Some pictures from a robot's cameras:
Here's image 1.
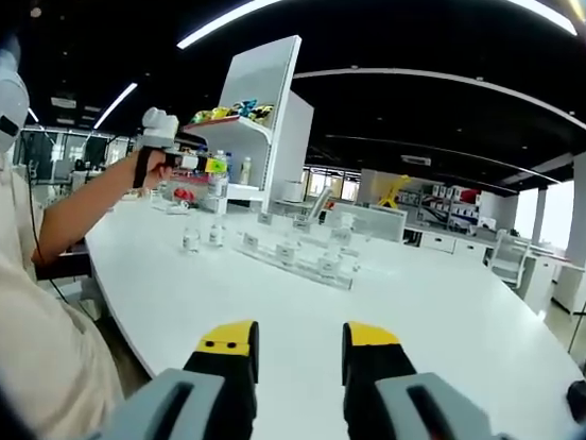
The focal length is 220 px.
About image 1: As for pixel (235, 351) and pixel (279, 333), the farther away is pixel (279, 333).
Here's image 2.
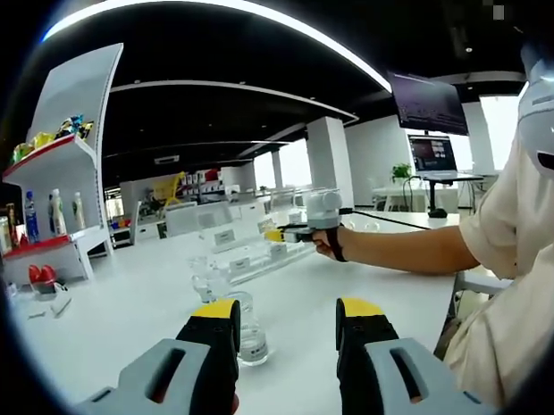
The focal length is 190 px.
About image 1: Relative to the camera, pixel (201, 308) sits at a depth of 30.1 cm.
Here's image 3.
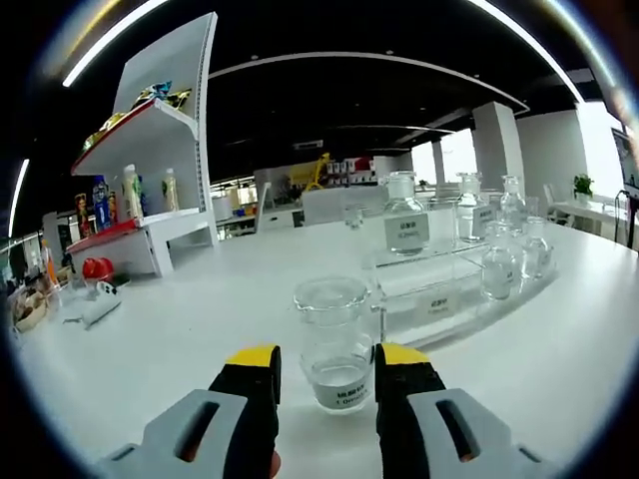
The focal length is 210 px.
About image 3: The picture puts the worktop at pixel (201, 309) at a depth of 27.4 cm.
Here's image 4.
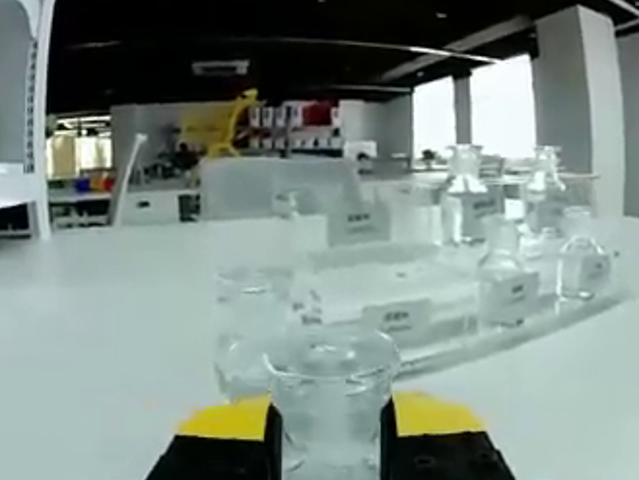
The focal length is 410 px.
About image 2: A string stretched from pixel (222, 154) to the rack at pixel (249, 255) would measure 581.8 cm.
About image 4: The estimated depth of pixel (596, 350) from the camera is 25.8 cm.
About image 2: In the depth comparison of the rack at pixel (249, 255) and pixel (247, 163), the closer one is the rack at pixel (249, 255).
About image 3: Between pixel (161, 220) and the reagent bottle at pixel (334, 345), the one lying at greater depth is pixel (161, 220).
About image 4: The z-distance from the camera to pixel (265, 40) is 458.5 cm.
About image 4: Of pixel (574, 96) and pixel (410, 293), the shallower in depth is pixel (410, 293).
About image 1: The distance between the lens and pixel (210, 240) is 60.2 cm.
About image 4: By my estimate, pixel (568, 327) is 30.8 cm from the camera.
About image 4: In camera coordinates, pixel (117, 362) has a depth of 27.8 cm.
